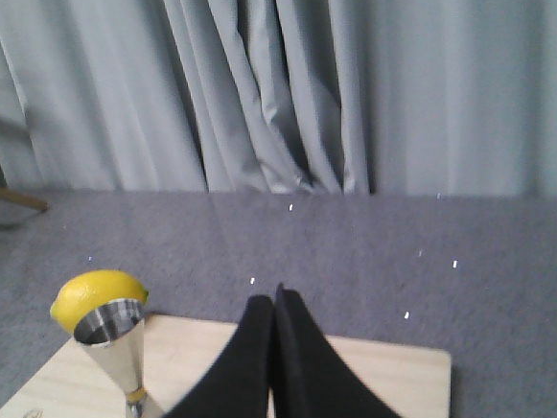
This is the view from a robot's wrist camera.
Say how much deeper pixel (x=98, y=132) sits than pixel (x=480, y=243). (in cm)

about 30.8 cm

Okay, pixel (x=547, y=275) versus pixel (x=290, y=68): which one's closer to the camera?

pixel (x=547, y=275)

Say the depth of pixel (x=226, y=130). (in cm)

about 74.0 cm

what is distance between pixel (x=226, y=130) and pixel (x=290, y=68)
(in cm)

about 15.2 cm

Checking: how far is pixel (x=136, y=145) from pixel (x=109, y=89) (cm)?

about 10.4 cm

